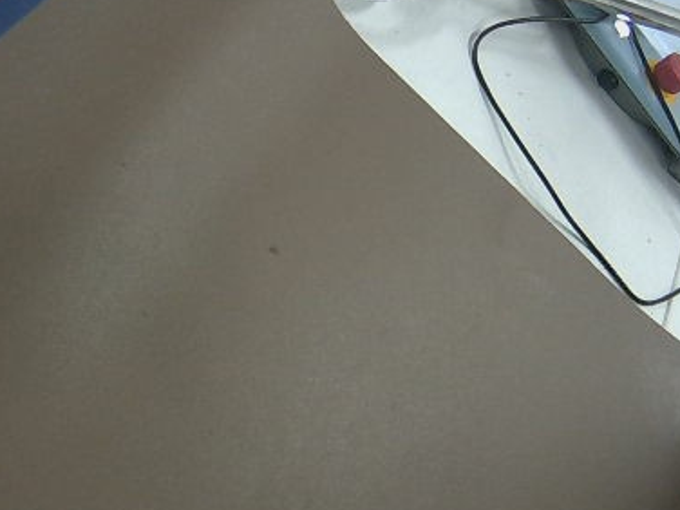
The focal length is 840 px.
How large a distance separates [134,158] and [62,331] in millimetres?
67

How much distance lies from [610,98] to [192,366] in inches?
19.89

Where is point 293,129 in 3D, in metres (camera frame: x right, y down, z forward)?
(-0.018, -0.049, 0.326)

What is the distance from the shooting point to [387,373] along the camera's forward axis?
1.016 feet

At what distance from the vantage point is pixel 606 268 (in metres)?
0.590

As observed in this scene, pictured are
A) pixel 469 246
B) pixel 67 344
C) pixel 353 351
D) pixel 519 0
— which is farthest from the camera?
pixel 519 0

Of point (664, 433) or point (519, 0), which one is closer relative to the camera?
point (664, 433)

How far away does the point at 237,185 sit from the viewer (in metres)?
0.300

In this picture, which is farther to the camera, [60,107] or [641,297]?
[641,297]

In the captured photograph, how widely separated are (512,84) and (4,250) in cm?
44.1

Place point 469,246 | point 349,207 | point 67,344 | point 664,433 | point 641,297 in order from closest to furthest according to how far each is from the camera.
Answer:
1. point 67,344
2. point 349,207
3. point 469,246
4. point 664,433
5. point 641,297

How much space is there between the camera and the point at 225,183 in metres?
0.297

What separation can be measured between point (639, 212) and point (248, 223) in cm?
42.4

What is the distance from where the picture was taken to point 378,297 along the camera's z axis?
0.321 m

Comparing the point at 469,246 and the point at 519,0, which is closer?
the point at 469,246

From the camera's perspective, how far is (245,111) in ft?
1.031

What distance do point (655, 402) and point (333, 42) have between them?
0.711 ft

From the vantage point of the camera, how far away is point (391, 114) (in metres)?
0.361

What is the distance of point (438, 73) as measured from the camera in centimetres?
56.0

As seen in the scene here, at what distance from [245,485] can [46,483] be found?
0.063 meters

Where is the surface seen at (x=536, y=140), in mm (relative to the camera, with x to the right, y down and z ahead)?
(135, -79, 597)

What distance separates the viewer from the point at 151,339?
25.9 centimetres

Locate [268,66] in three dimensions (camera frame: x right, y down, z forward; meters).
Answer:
(-0.028, -0.074, 0.330)
